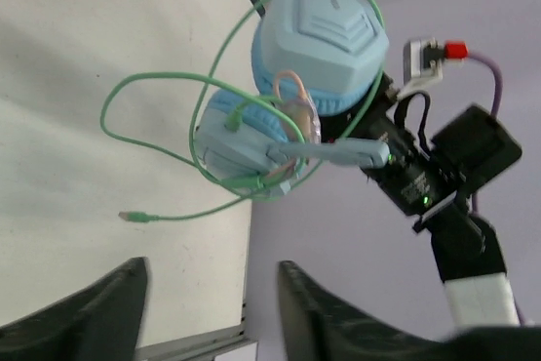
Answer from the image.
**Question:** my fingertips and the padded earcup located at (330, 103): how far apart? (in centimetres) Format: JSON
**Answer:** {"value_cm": 16}

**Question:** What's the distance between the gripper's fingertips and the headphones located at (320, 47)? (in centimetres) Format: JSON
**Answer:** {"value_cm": 17}

